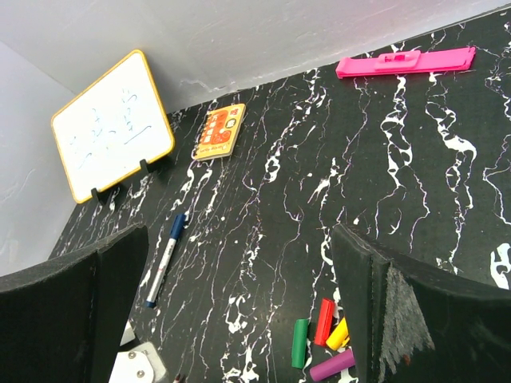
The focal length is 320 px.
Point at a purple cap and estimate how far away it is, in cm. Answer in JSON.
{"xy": [343, 361], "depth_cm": 25.6}
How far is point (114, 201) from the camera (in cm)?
64.8
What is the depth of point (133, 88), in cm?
59.4
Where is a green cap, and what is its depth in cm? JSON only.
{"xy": [302, 323], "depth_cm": 29.3}
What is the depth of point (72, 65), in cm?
68.6
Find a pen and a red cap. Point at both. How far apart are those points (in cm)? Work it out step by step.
Pen: pixel (180, 219), depth ≈ 47.7 cm
Red cap: pixel (327, 305), depth ≈ 28.9 cm
Offset across the image ≈ 19.2 cm
Depth offset = 47.7 - 28.9 = 18.8 cm
Straight-line distance = √(offset across the image² + depth offset²) = √(19.2² + 18.8²) = 26.9 cm
